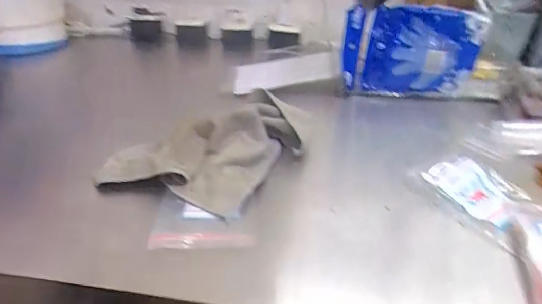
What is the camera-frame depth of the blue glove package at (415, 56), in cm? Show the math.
Edge pixels: (341, 48), (479, 51)
True size across the line of sight ≈ 22.1 cm
Apparent size = √((479 − 341)² + (51 − 48)²) = 138 px
Focal length ≈ 370 px
Distance from the camera = focal length × true size / apparent size = 370 × 22.1 / 138 = 59.3 cm
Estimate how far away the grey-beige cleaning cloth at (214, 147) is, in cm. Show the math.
Edge pixels: (96, 186), (284, 102)
True size across the line of sight ≈ 25.4 cm
Apparent size = √((284 − 96)² + (186 − 102)²) = 206 px
Distance from the camera = focal length × true size / apparent size = 370 × 25.4 / 206 = 45.6 cm
